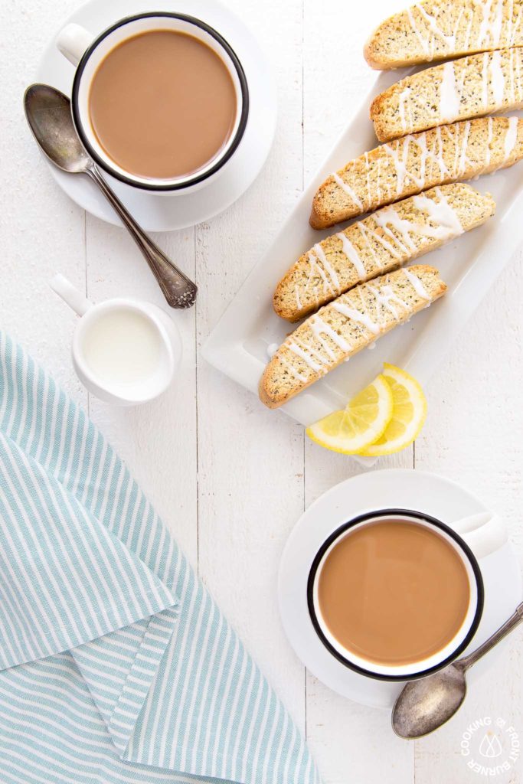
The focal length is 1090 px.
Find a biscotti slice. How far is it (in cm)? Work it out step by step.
Position in the image: (380, 246)
Opposite edges: (272, 300), (488, 194)
Span in the image = sqrt((488 - 272)^2 + (300 - 194)^2) = 241 px
True span: about 13.1 cm
Depth = focal length * true span / span in the image = 1090 * 13.1 / 241 = 59.2 cm
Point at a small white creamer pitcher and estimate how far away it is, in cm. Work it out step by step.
Position in the image: (122, 347)
Opposite edges: (53, 279), (165, 389)
Span in the image = sqrt((165 - 53)^2 + (389 - 279)^2) = 157 px
True span: about 8.4 cm
Depth = focal length * true span / span in the image = 1090 * 8.4 / 157 = 58.3 cm
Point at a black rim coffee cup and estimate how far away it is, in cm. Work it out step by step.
Position in the image: (125, 34)
Opposite edges: (107, 28), (214, 174)
Span in the image = sqrt((214 - 107)^2 + (174 - 28)^2) = 181 px
True span: about 9.2 cm
Depth = focal length * true span / span in the image = 1090 * 9.2 / 181 = 55.4 cm
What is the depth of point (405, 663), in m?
0.586
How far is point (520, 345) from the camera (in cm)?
62.4
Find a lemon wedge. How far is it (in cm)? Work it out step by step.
Position in the image: (400, 414)
Opposite edges: (390, 454), (410, 376)
Span in the image = sqrt((410 - 390)^2 + (454 - 376)^2) = 81 px
True span: about 4.4 cm
Depth = focal length * true span / span in the image = 1090 * 4.4 / 81 = 59.2 cm
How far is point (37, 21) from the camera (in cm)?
61.0
